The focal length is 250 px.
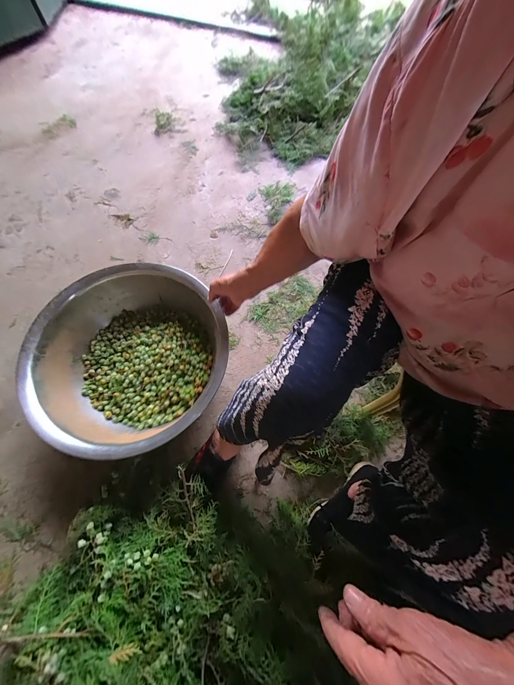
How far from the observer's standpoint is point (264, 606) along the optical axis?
1.477 ft

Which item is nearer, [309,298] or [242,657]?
[242,657]

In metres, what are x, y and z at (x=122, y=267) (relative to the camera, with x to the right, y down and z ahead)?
(-0.341, -0.190, 0.630)

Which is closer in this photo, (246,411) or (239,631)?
(246,411)

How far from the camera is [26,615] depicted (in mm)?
443

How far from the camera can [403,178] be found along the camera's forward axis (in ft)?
0.62

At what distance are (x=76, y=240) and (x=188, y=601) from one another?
1032mm

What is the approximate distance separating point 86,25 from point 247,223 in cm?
178.1

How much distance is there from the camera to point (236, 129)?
3.479ft

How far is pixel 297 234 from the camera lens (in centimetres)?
36.8

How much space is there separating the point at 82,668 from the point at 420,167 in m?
0.80

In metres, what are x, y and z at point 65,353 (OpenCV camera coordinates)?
(-0.480, 0.029, 0.622)

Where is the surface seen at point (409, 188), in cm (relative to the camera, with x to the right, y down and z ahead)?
(11.5, -11.6, 18.7)

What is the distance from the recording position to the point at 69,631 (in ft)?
1.43

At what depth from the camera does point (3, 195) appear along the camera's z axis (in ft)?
2.94

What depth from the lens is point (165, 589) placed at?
1.508 ft

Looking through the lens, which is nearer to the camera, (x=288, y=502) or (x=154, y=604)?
(x=154, y=604)

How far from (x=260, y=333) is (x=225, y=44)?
1.69 m

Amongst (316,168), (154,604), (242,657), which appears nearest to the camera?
(242,657)

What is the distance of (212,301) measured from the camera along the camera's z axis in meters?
0.58

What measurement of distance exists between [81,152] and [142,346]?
92.2cm

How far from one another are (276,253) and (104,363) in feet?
1.79

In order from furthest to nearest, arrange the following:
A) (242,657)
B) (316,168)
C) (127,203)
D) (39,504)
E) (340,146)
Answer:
(316,168) → (127,203) → (39,504) → (242,657) → (340,146)
